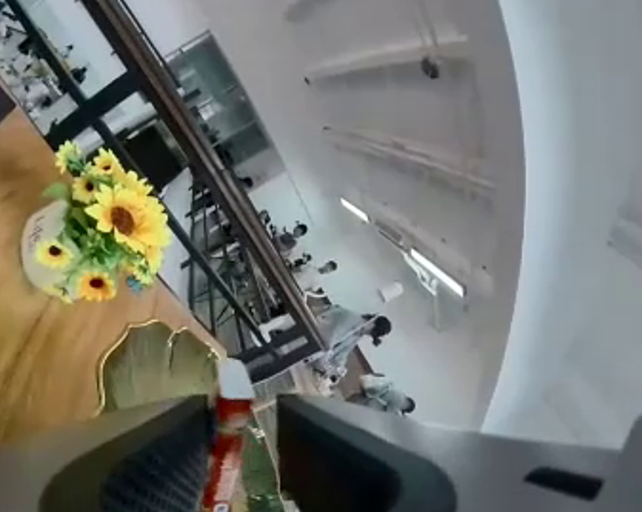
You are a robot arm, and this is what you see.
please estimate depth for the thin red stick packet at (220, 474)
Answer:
Approximately 0.09 meters.
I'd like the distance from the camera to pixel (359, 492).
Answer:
Roughly 0.06 meters from the viewpoint.
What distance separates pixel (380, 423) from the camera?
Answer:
Around 0.08 meters.
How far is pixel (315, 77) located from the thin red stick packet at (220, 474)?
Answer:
I'd say 5.81 meters.
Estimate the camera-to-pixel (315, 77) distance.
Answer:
Roughly 4.85 meters.
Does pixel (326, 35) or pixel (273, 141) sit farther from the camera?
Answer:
Pixel (273, 141) is more distant.
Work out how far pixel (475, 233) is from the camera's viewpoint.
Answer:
3.82 meters from the camera.
